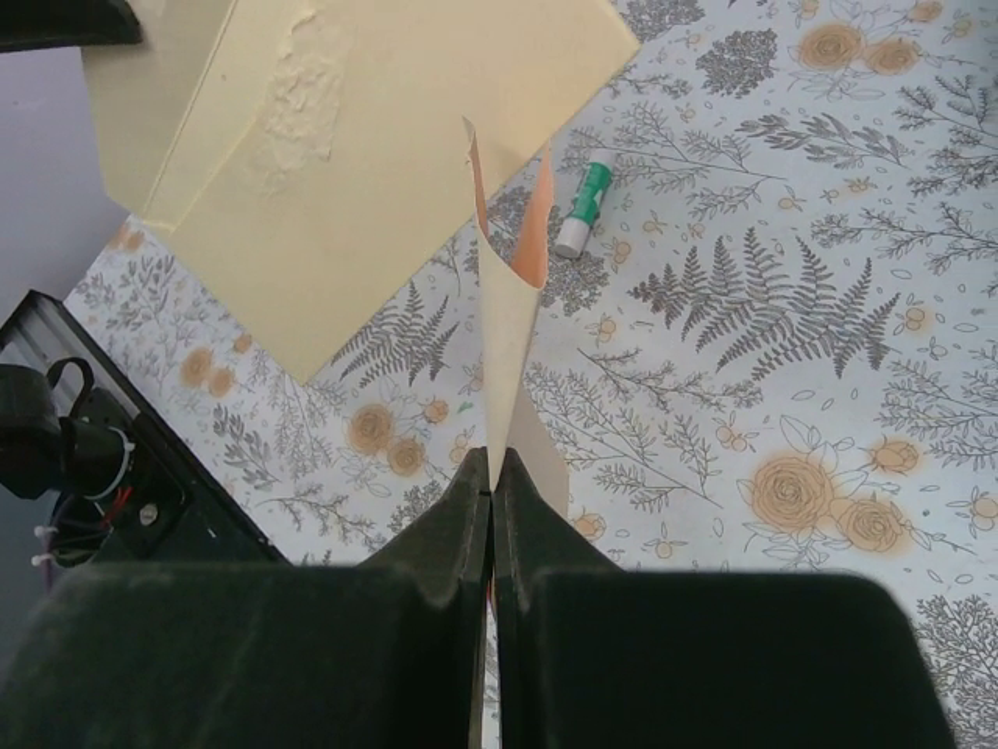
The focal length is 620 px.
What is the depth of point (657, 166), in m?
0.45
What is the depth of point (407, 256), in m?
0.24
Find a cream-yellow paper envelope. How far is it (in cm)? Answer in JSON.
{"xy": [317, 219], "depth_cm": 24.4}
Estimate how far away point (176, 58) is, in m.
0.23
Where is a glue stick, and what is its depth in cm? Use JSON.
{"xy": [594, 186], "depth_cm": 43.9}
